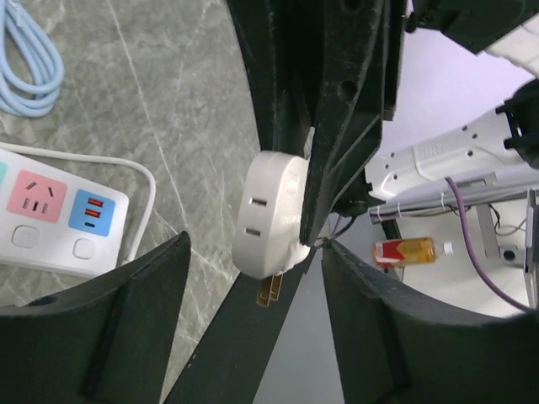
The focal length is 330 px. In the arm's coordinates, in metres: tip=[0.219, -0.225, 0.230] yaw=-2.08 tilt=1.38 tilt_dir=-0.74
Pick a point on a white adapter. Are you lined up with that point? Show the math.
White adapter: at (266, 247)
Spot straight below the gripper: (255, 243)
Offset right in the picture ≈ -0.007 m (measured parallel to the ground, though from here the point appears right of the landing spot)
Offset up in the picture ≈ -0.006 m
Picture right, in the arm's axes = (cos(yaw), sin(yaw)) = (cos(-2.08), sin(-2.08)) = (-0.487, -0.873)
Picture up, in the arm's axes = (-sin(yaw), cos(yaw)) = (0.873, -0.487)
Move = offset right × picture right + offset up × picture up = -0.007 × (-0.487, -0.873) + (-0.006) × (0.873, -0.487) = (-0.002, 0.009) m
Target = tip + move = (0.219, -0.225) + (-0.002, 0.009) = (0.217, -0.216) m
Distance to move = √((-0.002)² + 0.009²) = 0.009 m
Lined up (within 0.02 m)? 0.009 < 0.02, so yes
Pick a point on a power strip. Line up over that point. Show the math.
Power strip: at (62, 220)
Spot straight below the gripper: (255, 243)
Offset right in the picture ≈ -0.022 m
Offset up in the picture ≈ 0.043 m
Picture right, in the arm's axes = (cos(yaw), sin(yaw)) = (cos(-2.08), sin(-2.08)) = (-0.487, -0.873)
Picture up, in the arm's axes = (-sin(yaw), cos(yaw)) = (0.873, -0.487)
Move = offset right × picture right + offset up × picture up = -0.022 × (-0.487, -0.873) + 0.043 × (0.873, -0.487) = (0.048, -0.002) m
Target = tip + move = (0.219, -0.225) + (0.048, -0.002) = (0.267, -0.227) m
Distance to move = √(0.048² + (-0.002)²) = 0.048 m
Lined up before the move (within 0.02 m)? 0.048 ≥ 0.02, so no
